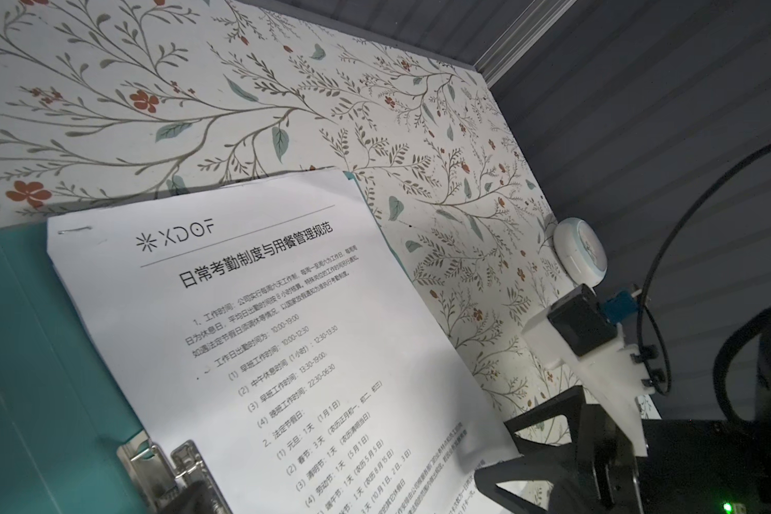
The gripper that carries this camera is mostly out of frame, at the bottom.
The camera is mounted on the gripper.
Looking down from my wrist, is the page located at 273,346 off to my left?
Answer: yes
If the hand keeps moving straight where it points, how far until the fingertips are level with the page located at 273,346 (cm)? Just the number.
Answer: 12.1
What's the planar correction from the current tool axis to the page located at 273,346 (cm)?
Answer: left: 6.3, down: 3.3
